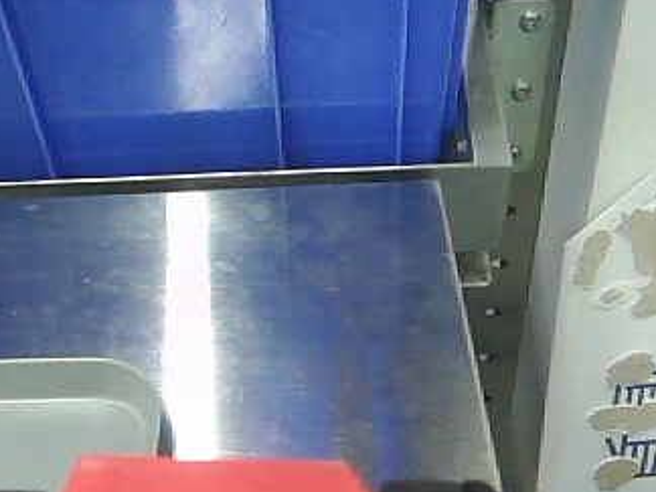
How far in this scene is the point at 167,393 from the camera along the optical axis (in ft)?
1.390

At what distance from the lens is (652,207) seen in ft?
2.686

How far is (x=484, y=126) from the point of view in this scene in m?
0.566

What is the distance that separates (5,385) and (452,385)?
0.194 m

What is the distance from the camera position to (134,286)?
1.573 ft

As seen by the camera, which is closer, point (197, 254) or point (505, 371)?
point (197, 254)

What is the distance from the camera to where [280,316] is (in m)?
0.459

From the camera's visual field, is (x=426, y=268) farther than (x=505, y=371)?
No

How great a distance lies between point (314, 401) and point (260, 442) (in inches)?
1.23

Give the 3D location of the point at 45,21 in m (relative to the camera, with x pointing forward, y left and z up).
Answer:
(0.498, 0.142, 0.114)

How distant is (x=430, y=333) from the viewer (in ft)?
1.476

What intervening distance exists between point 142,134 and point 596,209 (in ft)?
1.403

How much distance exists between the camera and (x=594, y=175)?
2.732 feet

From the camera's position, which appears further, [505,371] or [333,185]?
[505,371]

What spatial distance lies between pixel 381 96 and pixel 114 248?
0.535 ft

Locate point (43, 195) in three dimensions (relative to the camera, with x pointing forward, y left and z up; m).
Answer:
(0.538, 0.156, 0.028)

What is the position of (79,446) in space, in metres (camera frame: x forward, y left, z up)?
(0.411, 0.104, -0.085)

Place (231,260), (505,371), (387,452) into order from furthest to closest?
(505,371) > (231,260) > (387,452)

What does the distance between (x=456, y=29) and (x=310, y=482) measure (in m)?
0.437

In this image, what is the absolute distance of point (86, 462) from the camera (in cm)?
10.7

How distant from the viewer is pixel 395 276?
18.89 inches

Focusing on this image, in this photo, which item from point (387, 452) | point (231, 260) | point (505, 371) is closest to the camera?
point (387, 452)

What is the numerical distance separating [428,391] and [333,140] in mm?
189
